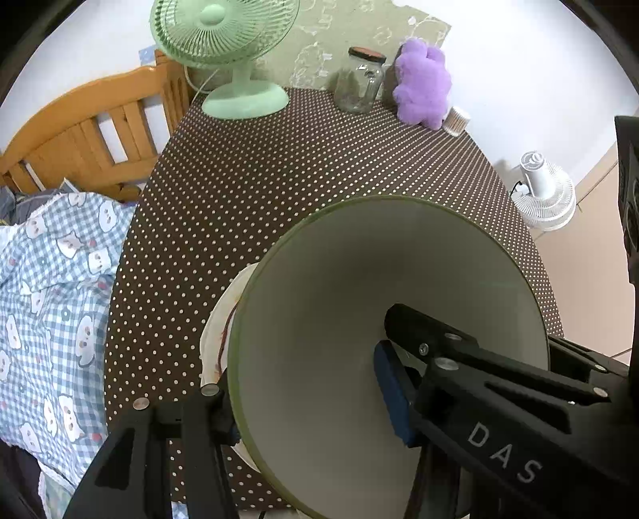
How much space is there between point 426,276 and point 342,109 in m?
0.45

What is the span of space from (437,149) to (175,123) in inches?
23.43

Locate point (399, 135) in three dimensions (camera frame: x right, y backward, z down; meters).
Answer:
(0.153, -0.406, -0.280)

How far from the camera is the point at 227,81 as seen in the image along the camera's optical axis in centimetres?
38.5

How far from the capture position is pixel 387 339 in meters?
0.12

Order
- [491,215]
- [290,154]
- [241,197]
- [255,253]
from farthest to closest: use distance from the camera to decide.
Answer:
[491,215] > [290,154] > [241,197] > [255,253]

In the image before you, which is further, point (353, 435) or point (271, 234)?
point (271, 234)

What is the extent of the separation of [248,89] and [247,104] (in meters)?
0.05

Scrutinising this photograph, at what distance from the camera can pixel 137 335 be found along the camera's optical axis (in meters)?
0.18

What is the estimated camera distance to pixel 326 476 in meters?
0.07

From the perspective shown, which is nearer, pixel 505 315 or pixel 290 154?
pixel 505 315

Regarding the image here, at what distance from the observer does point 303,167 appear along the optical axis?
1.026 ft

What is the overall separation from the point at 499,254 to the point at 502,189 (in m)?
0.51

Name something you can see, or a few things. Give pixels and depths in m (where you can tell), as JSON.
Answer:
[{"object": "green desk fan", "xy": [224, 44]}, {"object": "dotted tablecloth", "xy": [280, 180], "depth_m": 0.297}, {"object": "white fan", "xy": [545, 196]}, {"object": "checked blanket", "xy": [44, 288]}, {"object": "purple plush toy", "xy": [423, 86], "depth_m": 0.362}, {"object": "glass jar", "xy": [360, 86]}]

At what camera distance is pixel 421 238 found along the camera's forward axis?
0.337 ft

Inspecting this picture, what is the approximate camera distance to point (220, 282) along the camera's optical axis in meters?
0.23

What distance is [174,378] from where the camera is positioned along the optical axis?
0.18m

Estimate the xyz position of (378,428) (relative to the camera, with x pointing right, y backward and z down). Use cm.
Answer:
(2.5, -9.3, 6.8)
